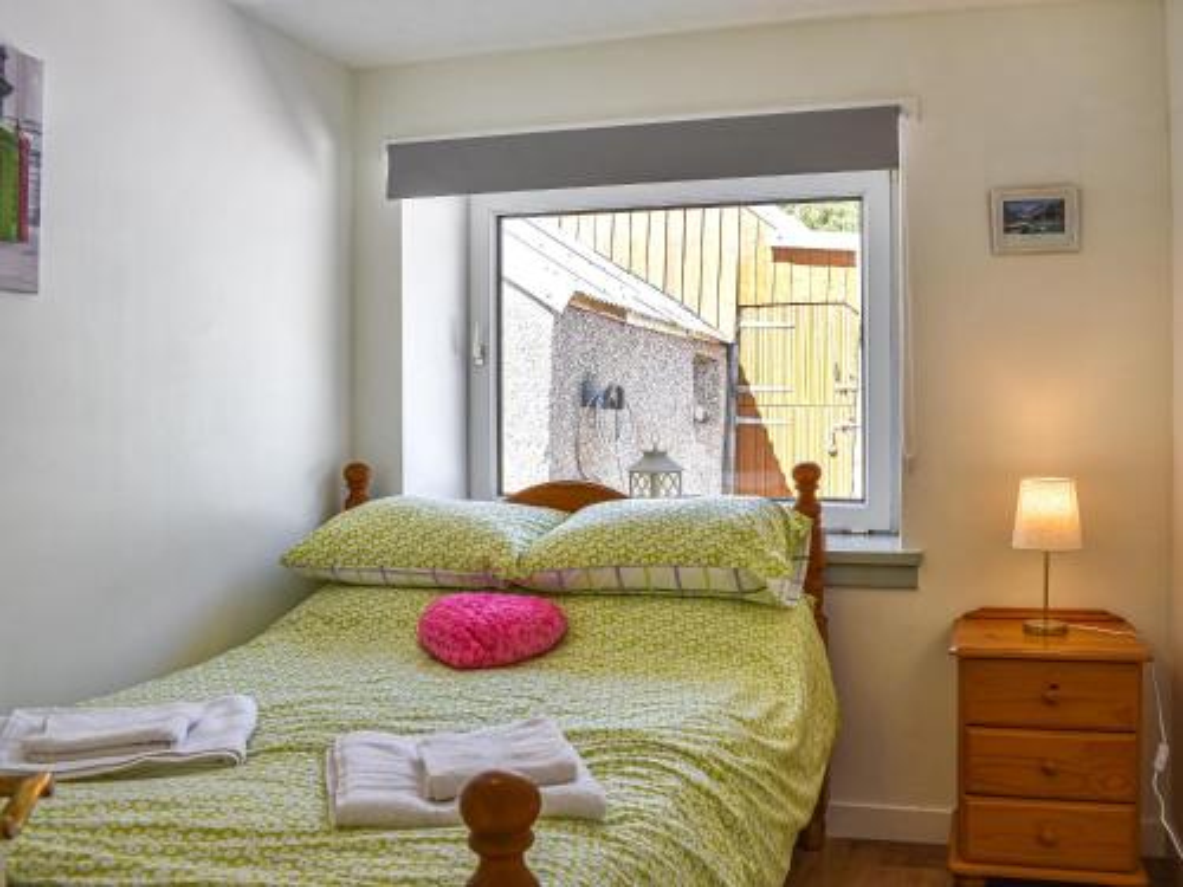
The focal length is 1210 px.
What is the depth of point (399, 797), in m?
1.51
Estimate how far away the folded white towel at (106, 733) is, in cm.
177.8
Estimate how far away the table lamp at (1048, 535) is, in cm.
260.4
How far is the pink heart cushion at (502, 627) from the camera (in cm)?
247.5
